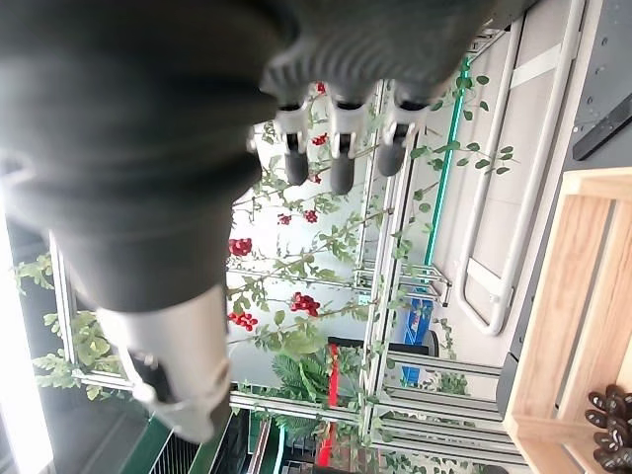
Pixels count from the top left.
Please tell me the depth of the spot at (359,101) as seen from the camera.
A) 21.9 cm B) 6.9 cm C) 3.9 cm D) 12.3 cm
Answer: D) 12.3 cm
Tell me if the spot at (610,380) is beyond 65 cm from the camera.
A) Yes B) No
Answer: B) No
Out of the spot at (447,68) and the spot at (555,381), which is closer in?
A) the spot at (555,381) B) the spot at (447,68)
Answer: B) the spot at (447,68)
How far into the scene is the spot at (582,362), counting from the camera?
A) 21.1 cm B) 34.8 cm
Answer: B) 34.8 cm
